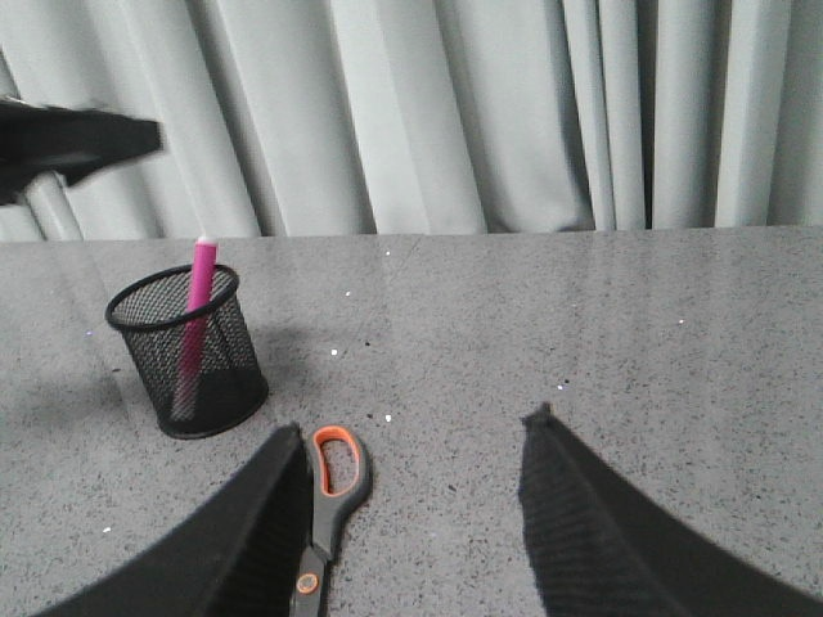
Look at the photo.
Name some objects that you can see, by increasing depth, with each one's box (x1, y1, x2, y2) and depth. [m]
1. black mesh pen holder: [105, 265, 269, 438], 0.435 m
2. pink marker: [171, 237, 217, 420], 0.462 m
3. white curtain: [0, 0, 823, 240], 0.675 m

